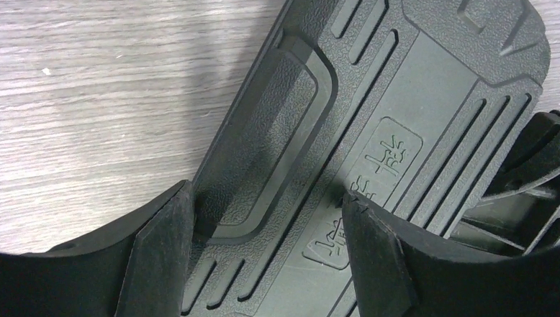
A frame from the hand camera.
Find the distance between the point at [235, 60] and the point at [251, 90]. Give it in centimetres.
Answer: Estimated: 5.8 cm.
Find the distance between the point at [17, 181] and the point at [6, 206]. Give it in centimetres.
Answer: Estimated: 1.7 cm.
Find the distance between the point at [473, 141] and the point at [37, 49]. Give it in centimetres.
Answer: Estimated: 22.5 cm.
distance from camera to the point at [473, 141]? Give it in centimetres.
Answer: Roughly 15.5 cm.
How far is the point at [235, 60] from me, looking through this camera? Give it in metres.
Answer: That's 0.180 m.
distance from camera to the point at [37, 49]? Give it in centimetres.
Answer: Its depth is about 15.4 cm.
